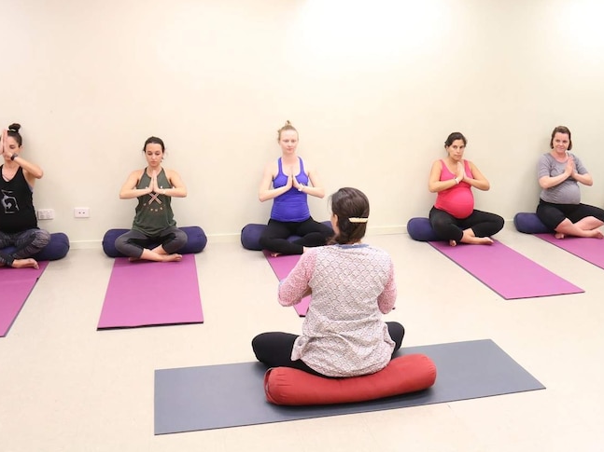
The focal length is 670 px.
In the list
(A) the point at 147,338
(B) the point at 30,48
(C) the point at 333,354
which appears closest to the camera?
(C) the point at 333,354

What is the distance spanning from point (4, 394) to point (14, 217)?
2.25 m

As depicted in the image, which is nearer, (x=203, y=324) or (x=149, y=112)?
(x=203, y=324)

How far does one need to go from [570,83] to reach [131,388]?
493 centimetres

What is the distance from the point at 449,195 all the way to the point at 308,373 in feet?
10.3

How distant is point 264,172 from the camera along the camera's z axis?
5.51 m

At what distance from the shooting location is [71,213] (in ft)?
18.0

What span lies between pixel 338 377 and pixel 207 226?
2.95m

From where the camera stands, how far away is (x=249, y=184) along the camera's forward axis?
5.70 meters

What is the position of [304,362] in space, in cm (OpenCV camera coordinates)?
(1, 62, 305)

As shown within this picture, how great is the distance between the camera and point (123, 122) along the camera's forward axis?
5.40 meters

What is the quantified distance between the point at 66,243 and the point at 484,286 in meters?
3.14

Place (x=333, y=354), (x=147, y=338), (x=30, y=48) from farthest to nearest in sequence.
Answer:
(x=30, y=48), (x=147, y=338), (x=333, y=354)

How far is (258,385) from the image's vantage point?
10.5 feet

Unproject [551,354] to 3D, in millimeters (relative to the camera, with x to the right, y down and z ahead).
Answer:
(1342, 694, 3548)

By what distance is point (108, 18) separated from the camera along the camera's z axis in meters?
5.23

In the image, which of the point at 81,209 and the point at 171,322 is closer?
the point at 171,322

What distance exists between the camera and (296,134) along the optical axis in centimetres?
535

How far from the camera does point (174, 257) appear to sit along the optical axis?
5137 millimetres

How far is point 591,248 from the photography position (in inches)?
218

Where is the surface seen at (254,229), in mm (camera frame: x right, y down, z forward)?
(-388, 31, 5521)

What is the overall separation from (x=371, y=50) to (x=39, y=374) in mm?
3741

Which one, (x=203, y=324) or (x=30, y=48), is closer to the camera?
(x=203, y=324)
